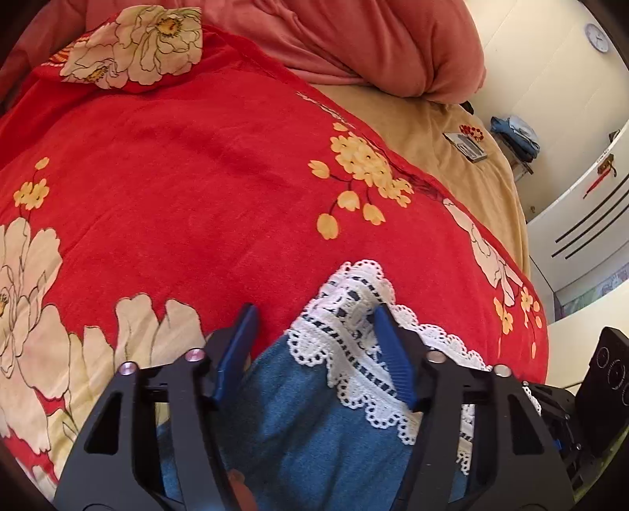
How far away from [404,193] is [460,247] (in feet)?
0.220

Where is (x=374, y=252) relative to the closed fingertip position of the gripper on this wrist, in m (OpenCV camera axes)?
(0.038, -0.034, 0.016)

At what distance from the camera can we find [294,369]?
9.0 centimetres

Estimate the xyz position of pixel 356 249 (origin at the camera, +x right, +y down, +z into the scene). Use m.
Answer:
(0.025, -0.001, 0.144)

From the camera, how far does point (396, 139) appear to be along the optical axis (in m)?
0.259

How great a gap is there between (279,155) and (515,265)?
0.259m

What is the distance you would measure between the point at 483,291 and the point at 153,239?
0.748ft

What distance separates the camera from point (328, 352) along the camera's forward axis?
94 millimetres

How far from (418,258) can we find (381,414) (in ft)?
0.341

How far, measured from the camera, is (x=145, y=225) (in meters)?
0.111

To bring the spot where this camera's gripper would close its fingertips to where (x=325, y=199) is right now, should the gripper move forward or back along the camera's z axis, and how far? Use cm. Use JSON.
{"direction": "forward", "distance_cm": 2.2}

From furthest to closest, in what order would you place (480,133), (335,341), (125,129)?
(480,133)
(125,129)
(335,341)

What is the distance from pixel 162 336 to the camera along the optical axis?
9.1cm

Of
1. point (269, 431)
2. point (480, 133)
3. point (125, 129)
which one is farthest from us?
point (480, 133)

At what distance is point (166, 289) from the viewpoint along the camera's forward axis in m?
0.101

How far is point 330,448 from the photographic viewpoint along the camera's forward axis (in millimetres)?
78

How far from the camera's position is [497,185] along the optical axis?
314mm

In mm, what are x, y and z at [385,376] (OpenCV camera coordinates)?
(32, 57, 96)

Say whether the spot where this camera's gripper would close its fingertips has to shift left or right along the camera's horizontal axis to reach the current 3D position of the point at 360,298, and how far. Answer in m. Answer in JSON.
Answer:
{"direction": "right", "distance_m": 0.022}

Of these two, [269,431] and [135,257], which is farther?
[135,257]

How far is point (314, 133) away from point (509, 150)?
4.835ft

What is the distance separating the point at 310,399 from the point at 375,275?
0.067 m

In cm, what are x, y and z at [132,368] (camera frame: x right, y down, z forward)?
(-6.5, 4.2, 6.2)

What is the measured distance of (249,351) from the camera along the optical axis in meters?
0.095

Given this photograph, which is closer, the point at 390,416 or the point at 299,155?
the point at 390,416

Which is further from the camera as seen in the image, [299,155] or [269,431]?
[299,155]

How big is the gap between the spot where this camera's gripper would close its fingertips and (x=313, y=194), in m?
0.073
